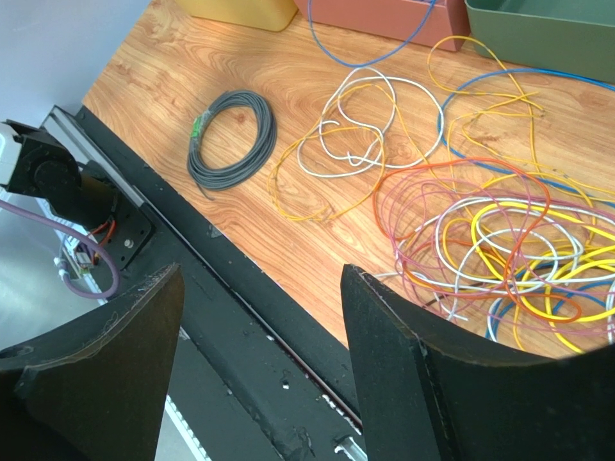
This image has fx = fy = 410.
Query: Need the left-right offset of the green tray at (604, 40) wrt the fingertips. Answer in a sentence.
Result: Measured left/right from the fingertips, the green tray at (604, 40) sits 223 millimetres right.
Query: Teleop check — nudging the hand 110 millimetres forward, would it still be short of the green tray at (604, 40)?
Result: yes
